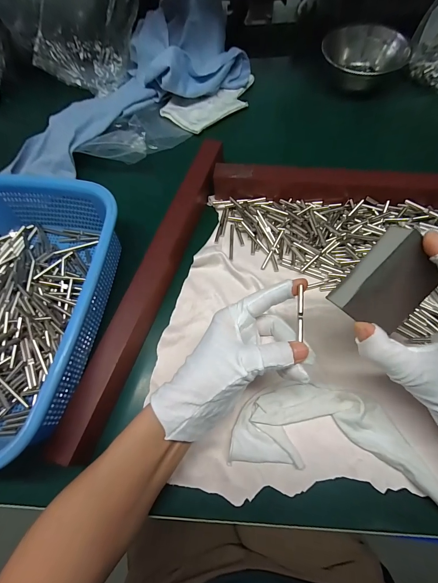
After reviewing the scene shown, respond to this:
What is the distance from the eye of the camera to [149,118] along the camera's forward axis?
45.0 cm

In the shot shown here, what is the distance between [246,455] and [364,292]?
174 millimetres

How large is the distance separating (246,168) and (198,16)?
271 mm

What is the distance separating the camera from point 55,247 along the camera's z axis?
0.36 m

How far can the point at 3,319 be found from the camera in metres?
0.30

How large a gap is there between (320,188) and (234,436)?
31.5 cm

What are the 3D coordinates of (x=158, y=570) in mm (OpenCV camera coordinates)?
(-88, 408, 372)

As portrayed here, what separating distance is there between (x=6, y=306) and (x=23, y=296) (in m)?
0.02

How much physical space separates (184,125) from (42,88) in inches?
11.81

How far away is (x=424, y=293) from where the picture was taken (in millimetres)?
190

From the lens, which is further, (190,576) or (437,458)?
(190,576)

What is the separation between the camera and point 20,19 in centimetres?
46.7

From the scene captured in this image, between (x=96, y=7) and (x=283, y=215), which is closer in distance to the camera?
(x=283, y=215)

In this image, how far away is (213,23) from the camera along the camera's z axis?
43.3 centimetres

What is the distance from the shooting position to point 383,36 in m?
0.42

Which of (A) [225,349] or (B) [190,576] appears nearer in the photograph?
(A) [225,349]

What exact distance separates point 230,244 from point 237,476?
9.95 inches

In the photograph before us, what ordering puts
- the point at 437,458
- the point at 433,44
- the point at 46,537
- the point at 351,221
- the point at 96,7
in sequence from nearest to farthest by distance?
1. the point at 46,537
2. the point at 437,458
3. the point at 351,221
4. the point at 433,44
5. the point at 96,7

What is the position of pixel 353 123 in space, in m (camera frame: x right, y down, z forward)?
(0.240, -0.297, 0.495)

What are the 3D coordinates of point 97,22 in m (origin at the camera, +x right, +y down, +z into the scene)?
(-0.213, -0.471, 0.511)

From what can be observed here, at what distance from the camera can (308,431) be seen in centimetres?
24.7

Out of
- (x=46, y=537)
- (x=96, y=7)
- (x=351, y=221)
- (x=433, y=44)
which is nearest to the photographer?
(x=46, y=537)

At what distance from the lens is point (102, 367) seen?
0.25m
